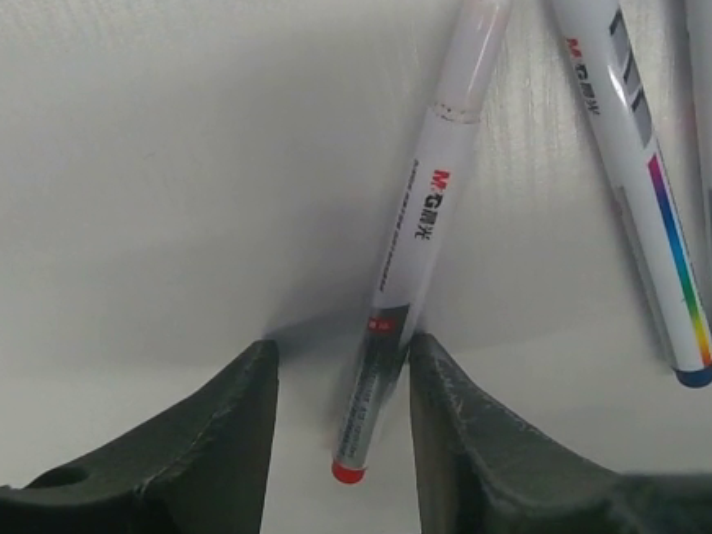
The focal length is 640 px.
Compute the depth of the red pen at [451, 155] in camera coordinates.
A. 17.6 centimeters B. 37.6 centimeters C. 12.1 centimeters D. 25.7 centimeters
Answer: C
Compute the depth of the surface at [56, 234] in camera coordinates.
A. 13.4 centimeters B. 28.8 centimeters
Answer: A
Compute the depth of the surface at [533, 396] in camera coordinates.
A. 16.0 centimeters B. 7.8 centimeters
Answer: A
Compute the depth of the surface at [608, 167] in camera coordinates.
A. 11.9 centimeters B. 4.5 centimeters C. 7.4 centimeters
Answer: A
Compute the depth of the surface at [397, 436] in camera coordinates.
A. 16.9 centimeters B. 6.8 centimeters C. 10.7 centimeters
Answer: A
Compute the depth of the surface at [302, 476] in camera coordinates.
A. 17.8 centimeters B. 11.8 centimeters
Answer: A
